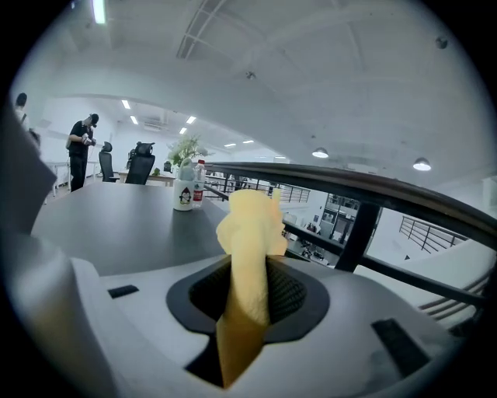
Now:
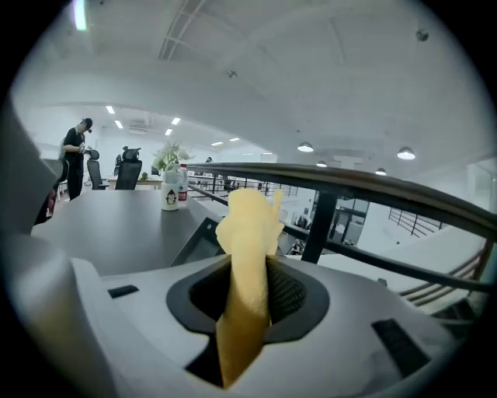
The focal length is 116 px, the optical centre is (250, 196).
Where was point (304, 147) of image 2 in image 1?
[319, 153]
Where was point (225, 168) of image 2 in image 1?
[246, 168]
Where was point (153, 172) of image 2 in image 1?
[165, 169]
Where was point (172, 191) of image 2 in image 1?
[186, 189]
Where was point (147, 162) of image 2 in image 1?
[161, 157]
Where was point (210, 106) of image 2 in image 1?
[226, 107]
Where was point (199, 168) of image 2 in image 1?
[214, 166]
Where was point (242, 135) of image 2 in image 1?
[256, 138]
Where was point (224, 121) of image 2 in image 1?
[240, 122]
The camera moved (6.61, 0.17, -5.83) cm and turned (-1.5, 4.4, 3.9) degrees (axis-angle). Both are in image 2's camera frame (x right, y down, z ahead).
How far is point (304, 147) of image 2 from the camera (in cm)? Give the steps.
Match in image 1: (319, 153)
Lens distortion: too large to triangulate
Depth by eye ~ 328.5 cm
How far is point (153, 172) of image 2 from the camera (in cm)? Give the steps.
Match in image 1: (165, 169)
Lens distortion: too large to triangulate
Depth by eye ~ 539.5 cm
